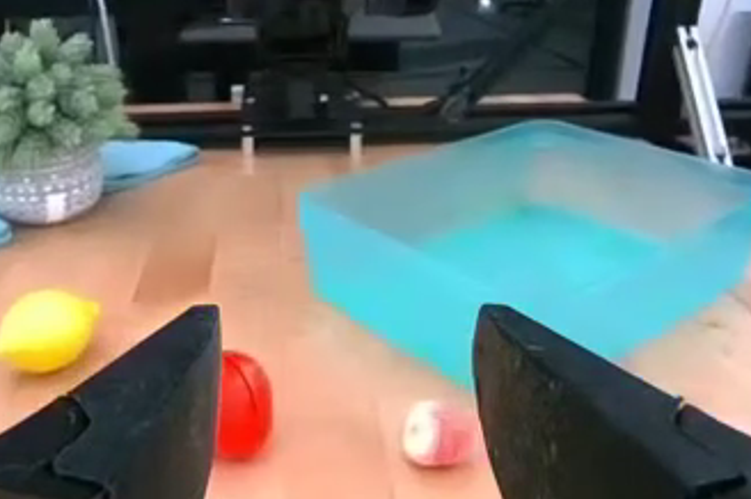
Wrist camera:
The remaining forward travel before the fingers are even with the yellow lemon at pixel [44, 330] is 10 inches.
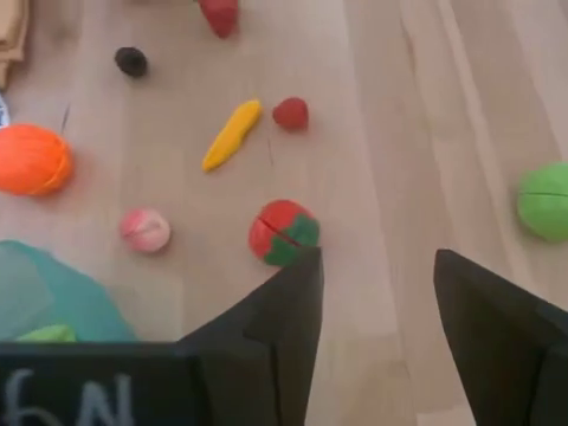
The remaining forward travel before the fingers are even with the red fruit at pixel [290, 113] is 8 inches.
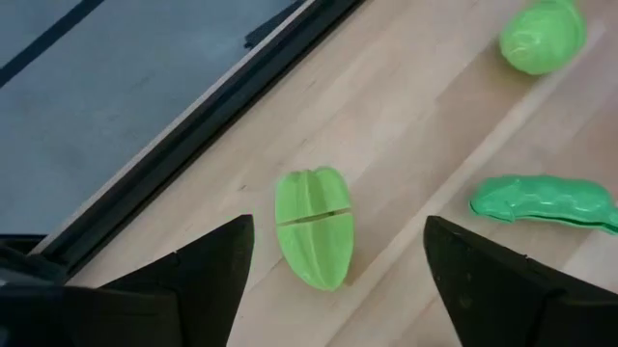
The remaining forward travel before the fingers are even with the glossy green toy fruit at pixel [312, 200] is 3 inches.
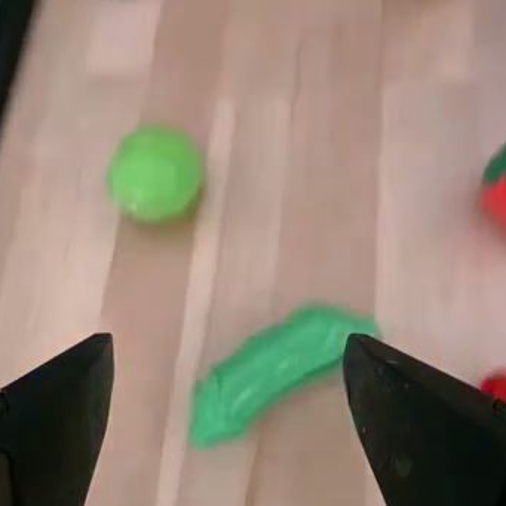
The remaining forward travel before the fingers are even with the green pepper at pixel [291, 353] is 3 inches.
